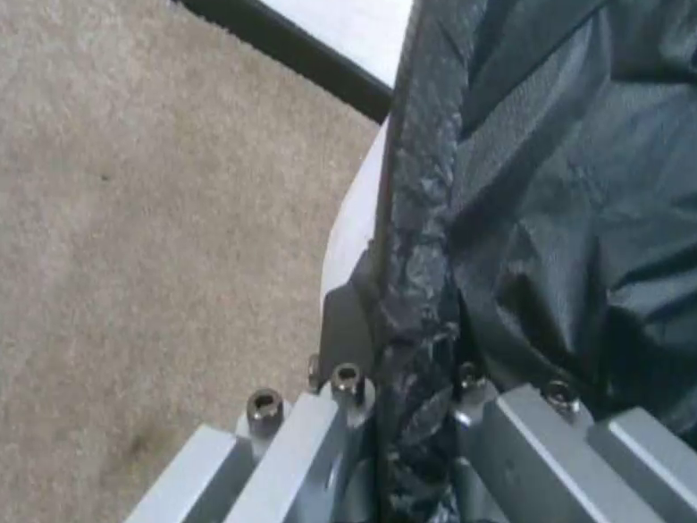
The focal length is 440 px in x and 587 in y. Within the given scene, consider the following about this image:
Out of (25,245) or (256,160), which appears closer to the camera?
(25,245)

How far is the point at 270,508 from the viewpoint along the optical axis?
0.071 metres

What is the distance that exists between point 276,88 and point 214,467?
0.533 m

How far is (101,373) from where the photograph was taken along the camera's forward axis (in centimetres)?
38.3

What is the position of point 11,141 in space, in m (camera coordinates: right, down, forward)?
(-0.307, -0.082, 0.392)

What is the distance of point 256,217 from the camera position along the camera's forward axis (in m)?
0.508

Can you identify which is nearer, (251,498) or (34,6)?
(251,498)

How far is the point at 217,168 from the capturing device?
0.497 metres

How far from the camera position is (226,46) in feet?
1.781

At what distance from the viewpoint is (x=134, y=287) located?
41.7 centimetres

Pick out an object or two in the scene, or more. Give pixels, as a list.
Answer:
- trash bin (356, 215)

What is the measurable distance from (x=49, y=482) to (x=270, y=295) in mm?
229

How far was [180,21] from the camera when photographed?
1.692 ft

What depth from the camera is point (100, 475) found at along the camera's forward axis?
361 millimetres

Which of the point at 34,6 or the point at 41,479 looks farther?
the point at 34,6

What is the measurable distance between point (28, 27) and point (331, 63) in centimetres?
33.9

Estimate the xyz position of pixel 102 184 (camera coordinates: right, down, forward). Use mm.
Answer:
(-242, -57, 425)

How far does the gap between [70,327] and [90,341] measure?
0.063 ft
